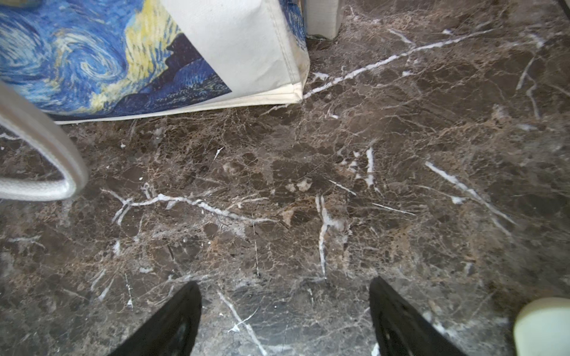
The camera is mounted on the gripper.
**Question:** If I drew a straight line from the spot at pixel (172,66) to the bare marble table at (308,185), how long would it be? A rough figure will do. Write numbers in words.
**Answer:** six inches

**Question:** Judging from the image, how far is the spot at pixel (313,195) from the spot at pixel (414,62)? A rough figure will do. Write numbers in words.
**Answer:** seven inches

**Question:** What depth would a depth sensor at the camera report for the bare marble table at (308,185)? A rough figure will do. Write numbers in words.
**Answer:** eight inches

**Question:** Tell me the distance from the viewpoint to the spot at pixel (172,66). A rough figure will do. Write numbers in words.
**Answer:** six inches

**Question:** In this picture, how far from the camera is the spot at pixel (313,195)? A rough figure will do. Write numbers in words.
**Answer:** eight inches

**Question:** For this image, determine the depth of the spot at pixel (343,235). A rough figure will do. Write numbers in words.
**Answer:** eight inches

